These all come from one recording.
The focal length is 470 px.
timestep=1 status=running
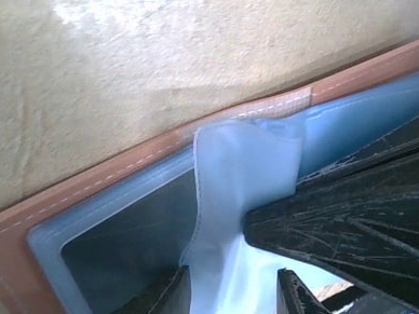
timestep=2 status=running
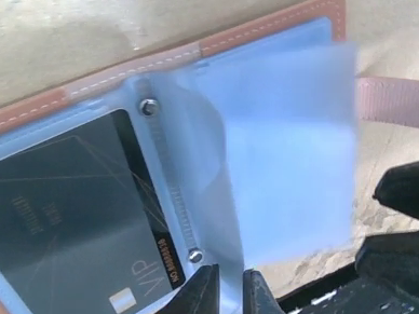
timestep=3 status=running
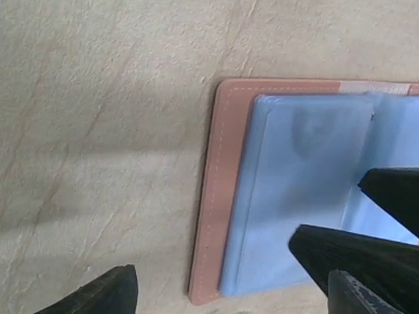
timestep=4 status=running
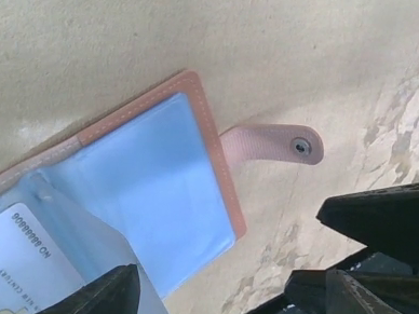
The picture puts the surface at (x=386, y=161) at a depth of 33.8 cm.
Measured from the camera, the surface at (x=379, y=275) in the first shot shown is 14.5 cm away.
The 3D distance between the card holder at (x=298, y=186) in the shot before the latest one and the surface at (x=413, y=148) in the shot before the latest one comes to 6.9 cm.
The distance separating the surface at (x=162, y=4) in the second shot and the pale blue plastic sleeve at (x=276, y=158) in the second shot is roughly 7.3 cm.
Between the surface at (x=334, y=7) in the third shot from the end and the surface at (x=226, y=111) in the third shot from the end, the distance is 5.7 cm.
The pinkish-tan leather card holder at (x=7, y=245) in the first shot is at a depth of 11.6 cm.
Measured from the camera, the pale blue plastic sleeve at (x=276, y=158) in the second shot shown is 18.4 cm away.
